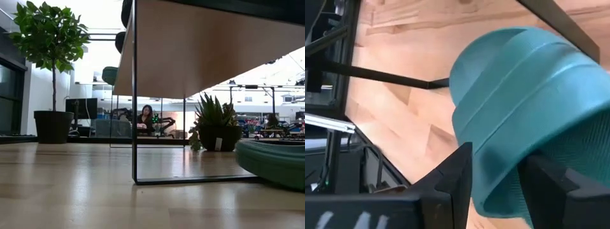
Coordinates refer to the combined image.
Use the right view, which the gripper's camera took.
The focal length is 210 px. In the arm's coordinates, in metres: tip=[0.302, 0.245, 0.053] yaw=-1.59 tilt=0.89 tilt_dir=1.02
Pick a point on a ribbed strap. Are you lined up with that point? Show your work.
Ribbed strap: at (525, 82)
Spot straight below the gripper: (497, 150)
Offset right in the picture ≈ 0.015 m
Offset up in the picture ≈ 0.034 m
Picture right, in the arm's axes = (cos(yaw), sin(yaw)) = (cos(-1.59), sin(-1.59)) = (-0.019, -1.000)
Picture up, in the arm's axes = (-sin(yaw), cos(yaw)) = (1.000, -0.019)
Move = offset right × picture right + offset up × picture up = 0.015 × (-0.019, -1.000) + 0.034 × (1.000, -0.019) = (0.034, -0.016) m
Goal = tip + move = (0.302, 0.245) + (0.034, -0.016) = (0.336, 0.229) m
Length of the move = √(0.034² + (-0.016)²) = 0.038 m
Lined up (within 0.02 m)? 0.038 ≥ 0.02, so no
